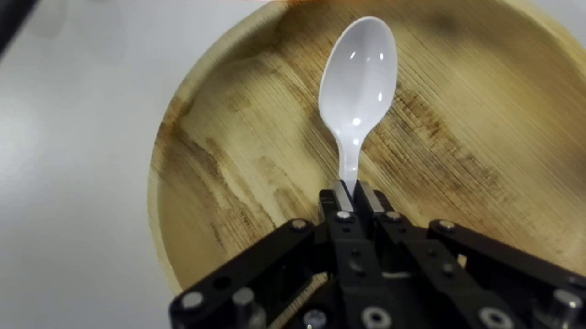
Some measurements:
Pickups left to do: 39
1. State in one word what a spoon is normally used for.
Eating
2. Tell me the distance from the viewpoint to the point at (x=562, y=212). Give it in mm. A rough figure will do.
179
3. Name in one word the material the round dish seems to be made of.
Wood
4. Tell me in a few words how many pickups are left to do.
39 pickups
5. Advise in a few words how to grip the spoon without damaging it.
Grip the handle gently.
